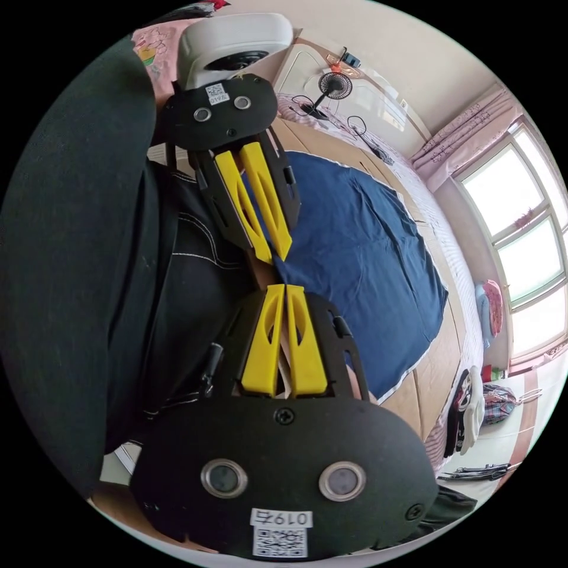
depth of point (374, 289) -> 393 mm.
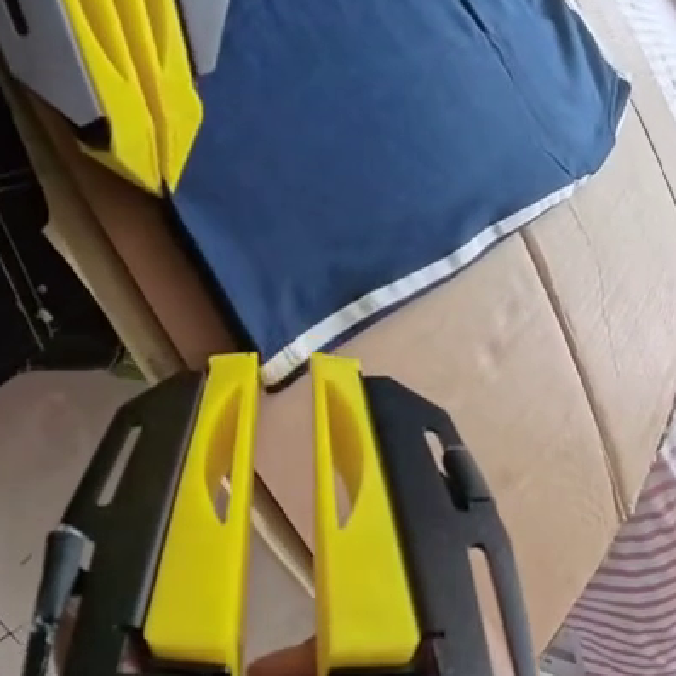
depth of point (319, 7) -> 350 mm.
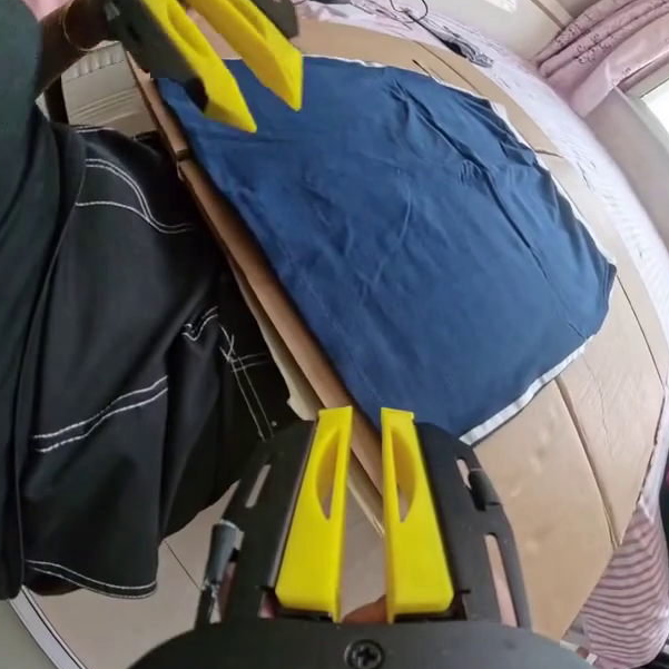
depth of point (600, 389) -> 472 mm.
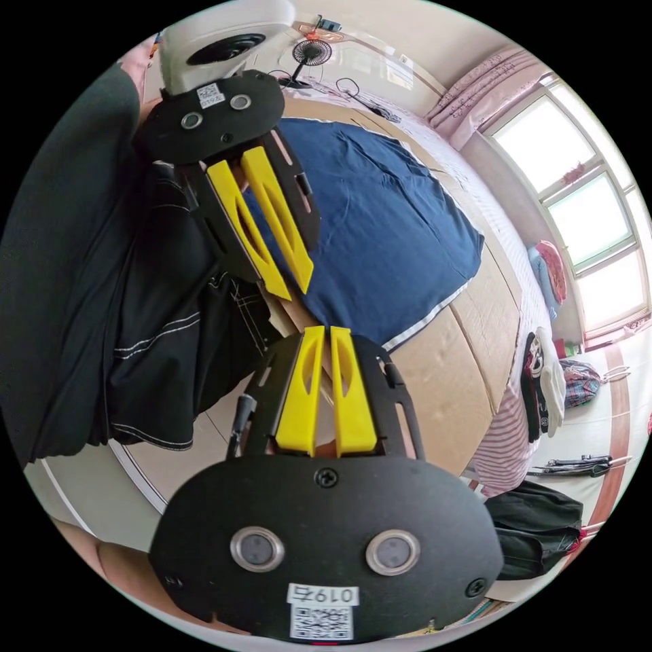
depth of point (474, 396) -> 400 mm.
